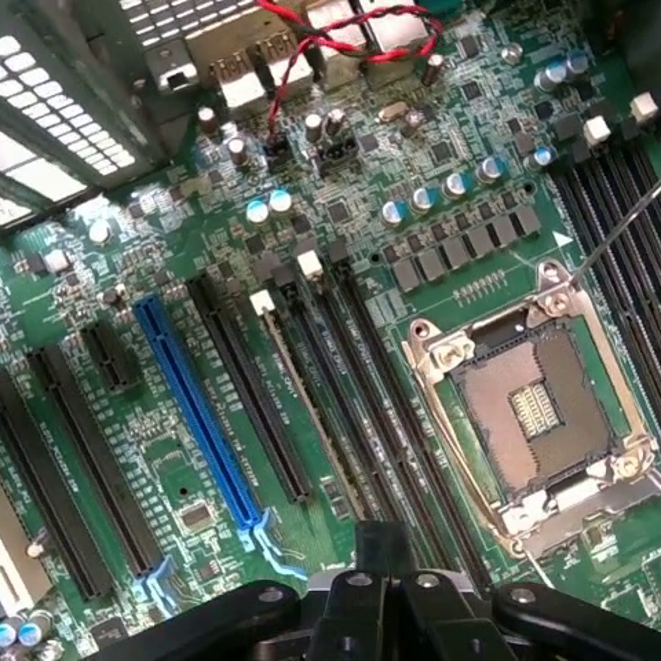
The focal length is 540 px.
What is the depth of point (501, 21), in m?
0.208
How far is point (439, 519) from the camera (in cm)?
21.0
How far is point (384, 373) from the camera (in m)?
0.203
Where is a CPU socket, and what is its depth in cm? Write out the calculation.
Location: (536, 400)
Edges: (446, 451), (623, 372)
Size in pixels = sqrt((623 - 446)^2 + (451 - 372)^2) = 194 px
Actual size ≈ 7.8 cm
Depth = focal length * actual size / size in pixels = 540 * 7.8 / 194 = 21.7 cm
